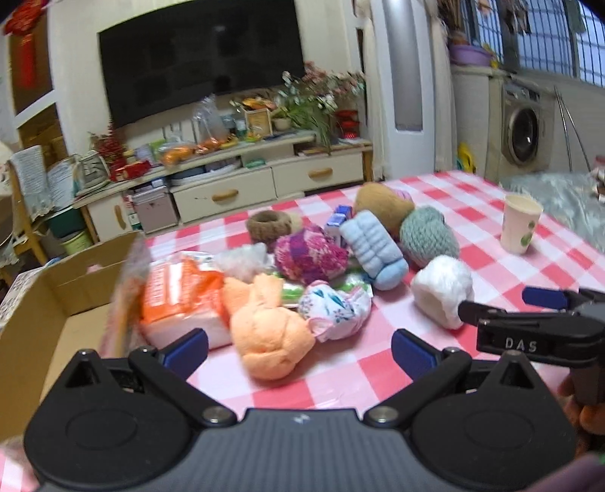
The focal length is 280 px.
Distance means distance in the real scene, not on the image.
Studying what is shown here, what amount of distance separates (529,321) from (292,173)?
1365 millimetres

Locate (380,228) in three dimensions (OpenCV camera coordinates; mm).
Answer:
(84, -40, 292)

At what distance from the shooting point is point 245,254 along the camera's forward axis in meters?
0.329

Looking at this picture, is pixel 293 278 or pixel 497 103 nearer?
pixel 293 278

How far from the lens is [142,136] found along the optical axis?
129.3 centimetres

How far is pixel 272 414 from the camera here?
58 millimetres

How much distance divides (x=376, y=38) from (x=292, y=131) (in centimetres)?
70.3

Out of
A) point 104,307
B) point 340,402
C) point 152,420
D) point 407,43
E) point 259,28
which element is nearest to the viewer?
point 152,420

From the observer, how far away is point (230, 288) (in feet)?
0.885

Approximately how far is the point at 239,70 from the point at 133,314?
4.873 ft

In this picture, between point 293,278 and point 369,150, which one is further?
point 369,150

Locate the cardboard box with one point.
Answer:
(49, 303)

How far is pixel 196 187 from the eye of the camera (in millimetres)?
1274

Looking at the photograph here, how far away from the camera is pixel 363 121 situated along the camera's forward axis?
5.114 feet

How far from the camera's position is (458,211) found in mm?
462

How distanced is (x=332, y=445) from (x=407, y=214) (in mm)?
329

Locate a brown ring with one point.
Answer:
[269,223]

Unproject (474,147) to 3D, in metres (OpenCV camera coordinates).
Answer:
(1.177, -0.807, 1.534)

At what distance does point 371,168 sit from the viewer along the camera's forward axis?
1492 mm

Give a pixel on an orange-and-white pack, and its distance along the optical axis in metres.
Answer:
(182, 299), 0.253 metres
